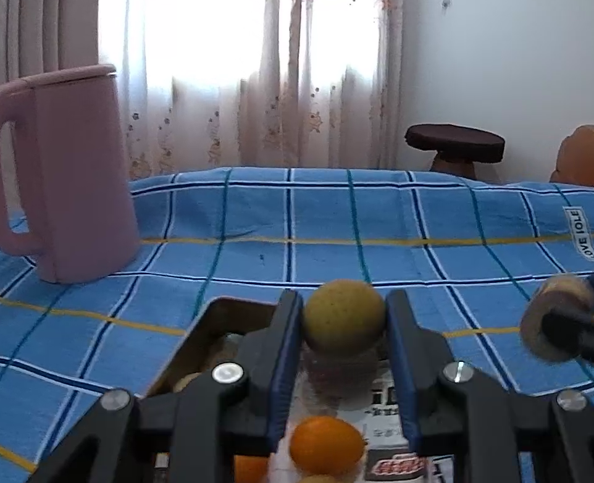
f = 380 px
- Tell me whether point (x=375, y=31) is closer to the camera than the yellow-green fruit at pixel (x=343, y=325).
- no
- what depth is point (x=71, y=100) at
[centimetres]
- The distance between the camera and point (x=71, y=100) comes out to 29.5 centimetres.
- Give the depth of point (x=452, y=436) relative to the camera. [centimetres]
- Point (x=452, y=436) has a depth from the camera of 6.6 centimetres.
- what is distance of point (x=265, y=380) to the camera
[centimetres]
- From the lens, point (x=265, y=380) is about 8.1 centimetres away.
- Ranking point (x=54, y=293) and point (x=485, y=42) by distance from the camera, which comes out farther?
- Of point (x=54, y=293) and point (x=485, y=42), the more distant from the viewpoint is point (x=485, y=42).
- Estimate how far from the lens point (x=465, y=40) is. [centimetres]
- The depth of point (x=465, y=40) is 207.5 centimetres.
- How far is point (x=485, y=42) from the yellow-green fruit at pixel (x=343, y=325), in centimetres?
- Taking depth into account, point (x=485, y=42) and the yellow-green fruit at pixel (x=343, y=325) are 262.0 centimetres apart.
